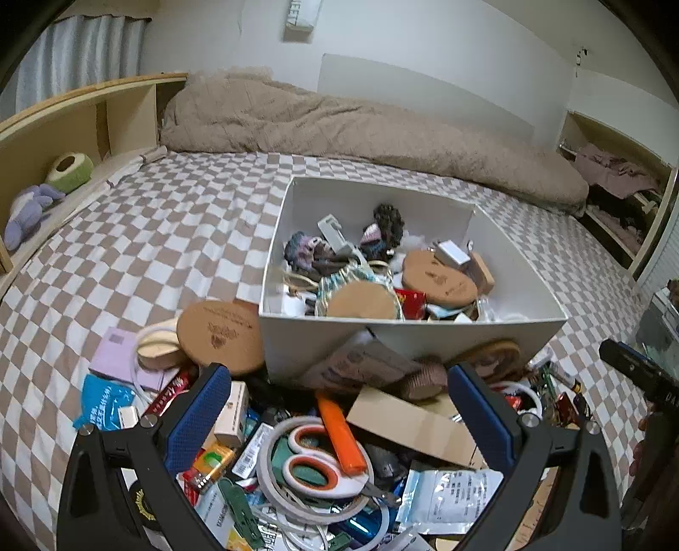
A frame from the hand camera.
Input: How far does the brown duvet at pixel [340, 127] lie from the point of view of this shot?
[A] 10 cm
[B] 20 cm
[C] 39 cm
[D] 76 cm
Output: [D]
Input: From the white box at pixel [408, 335], how far is the cork disc at pixel [221, 333]?
[A] 17 cm
[B] 72 cm
[C] 44 cm
[D] 27 cm
Output: [A]
Input: The white box at pixel [408, 335] is how far from the camera?
[A] 18 cm
[B] 38 cm
Output: [A]
Input: If you measured straight from the brown duvet at pixel [340, 127] to the orange marker at pixel [342, 439] with a ruler, what would you get?
[A] 43 cm
[B] 89 cm
Output: [B]
Input: How far away from the viewer does the orange marker at pixel [342, 439] sit?
[A] 16 cm
[B] 12 cm
Output: [A]
Input: Which has the larger distance to the camera, the cork disc at pixel [221, 333] or the cardboard box at pixel [418, 426]?
[A] the cork disc
[B] the cardboard box
Output: [A]
